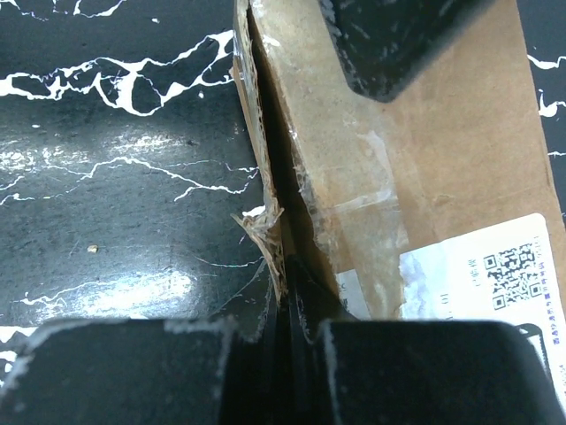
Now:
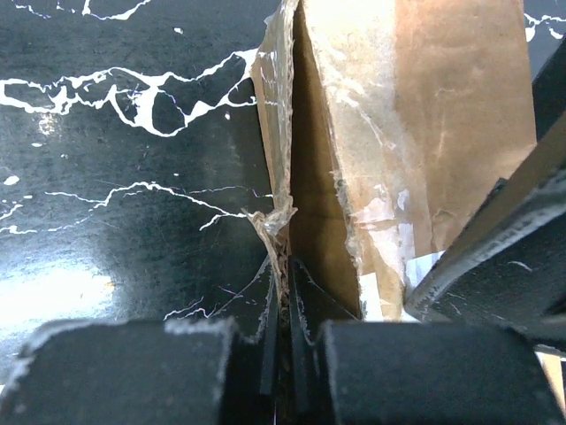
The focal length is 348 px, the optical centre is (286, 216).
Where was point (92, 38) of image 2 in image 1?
[81, 34]
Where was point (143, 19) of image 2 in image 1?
[125, 13]
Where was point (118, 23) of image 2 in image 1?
[102, 19]
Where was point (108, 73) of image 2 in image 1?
[94, 62]
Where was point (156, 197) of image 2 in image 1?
[135, 169]
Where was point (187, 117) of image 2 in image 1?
[163, 97]
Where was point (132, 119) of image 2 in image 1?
[114, 101]
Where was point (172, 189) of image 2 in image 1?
[149, 163]
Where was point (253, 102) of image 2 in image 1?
[226, 80]
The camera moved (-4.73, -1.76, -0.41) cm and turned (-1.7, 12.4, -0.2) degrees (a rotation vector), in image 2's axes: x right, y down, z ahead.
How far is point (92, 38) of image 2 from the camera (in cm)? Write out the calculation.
In image 1: (81, 34)
Lens distortion: small
With the camera's turn undone = (81, 34) rotated by (1.7, -12.4, 0.2) degrees = (-42, -14)
Parallax in x = -42 - 92 = -134 px
Pixels from centre = -42 - 286 = -328 px
Depth = (focal length * move right - pixels from centre * move ahead) / parallax = (348 * (-4.73) - (-328) * (-0.41)) / (-134) = (-1646.04 - 134.48) / (-134) = -1780.52 / (-134) = 13.3 cm
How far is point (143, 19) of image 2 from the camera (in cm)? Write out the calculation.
In image 1: (125, 13)
Lens distortion: small
With the camera's turn undone = (125, 13) rotated by (1.7, -12.4, 0.2) degrees = (18, -32)
Parallax in x = 18 - 143 = -125 px
Pixels from centre = 18 - 286 = -268 px
Depth = (focal length * move right - pixels from centre * move ahead) / parallax = (348 * (-4.73) - (-268) * (-0.41)) / (-125) = (-1646.04 - 109.88) / (-125) = -1755.92 / (-125) = 14.0 cm
